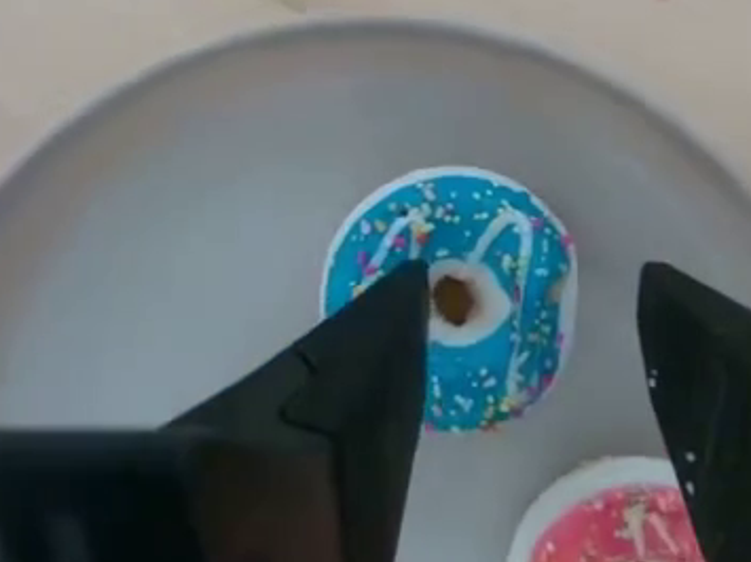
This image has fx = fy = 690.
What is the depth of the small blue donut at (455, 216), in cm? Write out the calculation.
Physical span: about 4.8 cm
Edges: (373, 194), (548, 383)
Span in the image = sqrt((548 - 373)^2 + (383 - 194)^2) = 258 px
Distance = focal length * physical span / span in the image = 690 * 4.8 / 258 = 12.8 cm
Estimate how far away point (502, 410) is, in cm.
12.6
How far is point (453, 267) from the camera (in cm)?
12.6
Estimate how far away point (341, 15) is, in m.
0.13
